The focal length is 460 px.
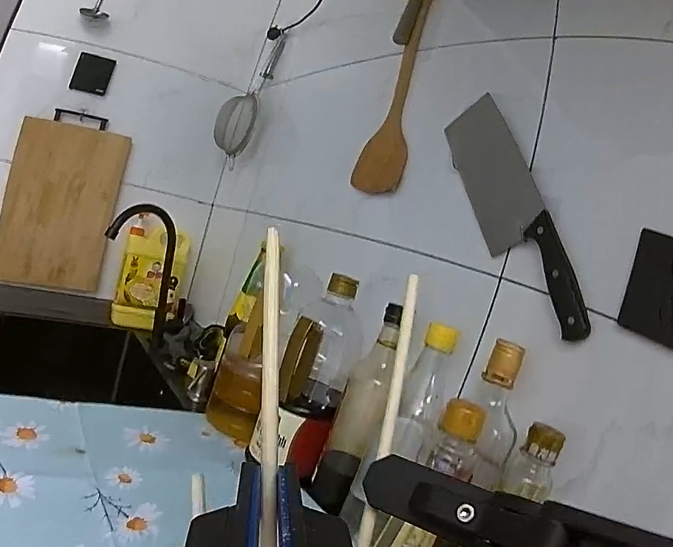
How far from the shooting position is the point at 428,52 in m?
0.60

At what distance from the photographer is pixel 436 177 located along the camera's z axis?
0.55 metres

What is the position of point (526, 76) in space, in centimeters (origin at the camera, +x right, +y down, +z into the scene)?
(22.5, -23.8, 47.0)

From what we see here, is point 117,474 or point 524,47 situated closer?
point 117,474

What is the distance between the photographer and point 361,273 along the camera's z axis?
622mm

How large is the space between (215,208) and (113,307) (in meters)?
0.34

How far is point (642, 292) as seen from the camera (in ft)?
1.08

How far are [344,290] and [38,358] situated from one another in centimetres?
70.3

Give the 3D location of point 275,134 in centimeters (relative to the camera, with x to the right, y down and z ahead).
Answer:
(-11.5, -28.9, 90.5)

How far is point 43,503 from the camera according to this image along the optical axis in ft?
1.01

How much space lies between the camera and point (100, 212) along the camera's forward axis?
913 millimetres

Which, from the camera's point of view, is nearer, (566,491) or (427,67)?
(566,491)

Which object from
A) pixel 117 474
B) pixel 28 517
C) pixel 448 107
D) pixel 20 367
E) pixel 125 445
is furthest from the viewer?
pixel 20 367

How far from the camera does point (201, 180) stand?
105.8 centimetres

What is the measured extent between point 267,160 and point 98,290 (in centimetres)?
48.2

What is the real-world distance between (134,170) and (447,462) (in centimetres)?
91.2

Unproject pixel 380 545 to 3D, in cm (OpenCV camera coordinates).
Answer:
(4.5, 23.2, 34.6)

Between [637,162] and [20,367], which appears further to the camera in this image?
[20,367]

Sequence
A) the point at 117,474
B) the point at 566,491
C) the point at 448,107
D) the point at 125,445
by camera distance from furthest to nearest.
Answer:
1. the point at 448,107
2. the point at 125,445
3. the point at 117,474
4. the point at 566,491

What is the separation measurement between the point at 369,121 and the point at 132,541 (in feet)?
2.06

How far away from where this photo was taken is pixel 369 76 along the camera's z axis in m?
0.70

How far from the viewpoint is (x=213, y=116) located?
3.399ft

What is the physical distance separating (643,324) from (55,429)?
2.031 ft
